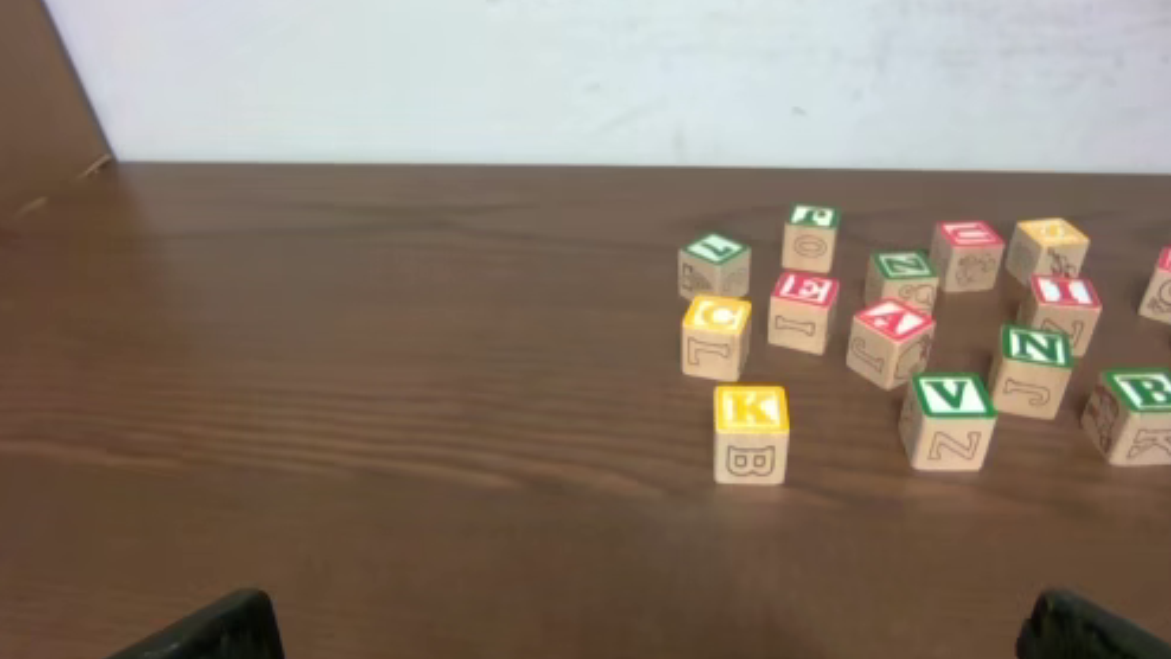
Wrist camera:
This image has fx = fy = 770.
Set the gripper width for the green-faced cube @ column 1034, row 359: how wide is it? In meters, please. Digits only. 0.032
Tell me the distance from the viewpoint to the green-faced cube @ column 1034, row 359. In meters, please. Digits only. 0.344
